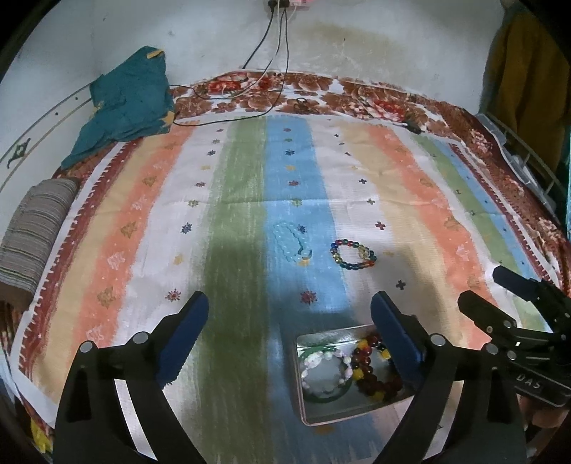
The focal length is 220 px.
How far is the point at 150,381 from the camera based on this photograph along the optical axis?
4.8cm

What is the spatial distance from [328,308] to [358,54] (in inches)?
40.40

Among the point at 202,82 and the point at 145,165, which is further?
the point at 202,82

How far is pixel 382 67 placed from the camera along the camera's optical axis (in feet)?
2.397

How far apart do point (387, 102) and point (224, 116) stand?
2.148ft

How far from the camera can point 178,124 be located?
59.1cm

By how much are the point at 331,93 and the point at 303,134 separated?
0.372m

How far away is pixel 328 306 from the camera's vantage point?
280 millimetres

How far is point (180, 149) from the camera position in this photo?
493mm

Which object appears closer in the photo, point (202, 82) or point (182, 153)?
point (182, 153)

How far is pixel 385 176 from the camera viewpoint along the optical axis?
465 millimetres

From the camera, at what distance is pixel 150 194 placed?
387 mm

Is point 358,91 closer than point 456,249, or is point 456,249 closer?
point 456,249

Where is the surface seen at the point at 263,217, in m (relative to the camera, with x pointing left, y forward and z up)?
(0.043, 0.369, 0.031)

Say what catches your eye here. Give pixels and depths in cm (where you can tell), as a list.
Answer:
- striped rolled pillow [32, 228]
- wire rack [528, 157]
- light blue bead bracelet [291, 243]
- teal garment [125, 104]: 51.5 cm
- multicoloured bead bracelet [353, 254]
- small metal tin [306, 410]

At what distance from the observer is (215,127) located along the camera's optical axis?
0.566 meters

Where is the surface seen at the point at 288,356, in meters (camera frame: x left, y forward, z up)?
(0.001, 0.232, -0.144)

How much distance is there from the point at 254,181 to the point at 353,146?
0.965 feet
